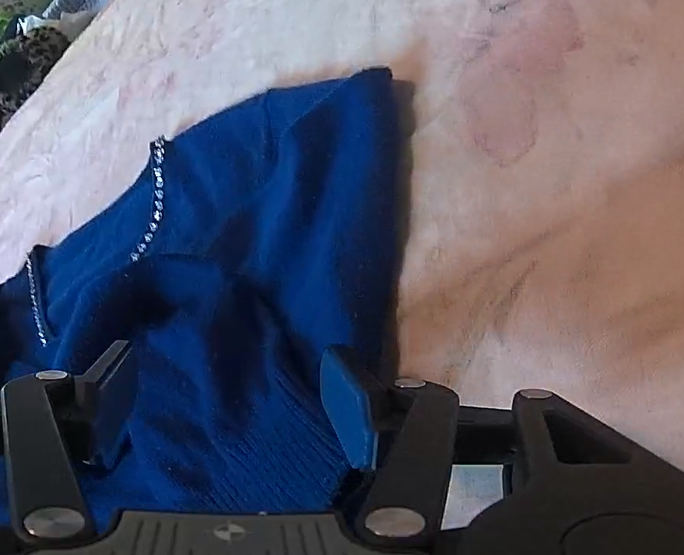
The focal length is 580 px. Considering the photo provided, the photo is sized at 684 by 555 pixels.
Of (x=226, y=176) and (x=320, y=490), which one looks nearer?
(x=320, y=490)

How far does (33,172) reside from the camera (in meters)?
0.512

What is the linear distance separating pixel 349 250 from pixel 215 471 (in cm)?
8.9

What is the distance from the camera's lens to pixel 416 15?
0.219 m

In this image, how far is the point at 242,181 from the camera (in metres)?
0.258

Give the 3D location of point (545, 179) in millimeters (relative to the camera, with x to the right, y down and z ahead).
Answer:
(60, -27, 160)

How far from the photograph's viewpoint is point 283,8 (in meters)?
0.296

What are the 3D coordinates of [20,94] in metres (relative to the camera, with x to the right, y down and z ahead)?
(-0.448, -0.256, 0.697)

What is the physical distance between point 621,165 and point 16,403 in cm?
15.1

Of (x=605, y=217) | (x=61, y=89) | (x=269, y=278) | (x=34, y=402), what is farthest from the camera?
(x=61, y=89)

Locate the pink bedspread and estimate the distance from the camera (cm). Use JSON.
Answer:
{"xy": [585, 48], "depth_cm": 16.1}

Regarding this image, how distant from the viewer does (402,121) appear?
0.206 m

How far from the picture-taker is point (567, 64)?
164 millimetres

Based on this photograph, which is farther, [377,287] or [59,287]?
[59,287]

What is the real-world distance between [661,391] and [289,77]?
21.7 centimetres

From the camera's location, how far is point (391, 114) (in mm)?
203

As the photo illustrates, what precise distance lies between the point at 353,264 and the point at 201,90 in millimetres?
196

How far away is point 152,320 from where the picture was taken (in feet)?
0.820
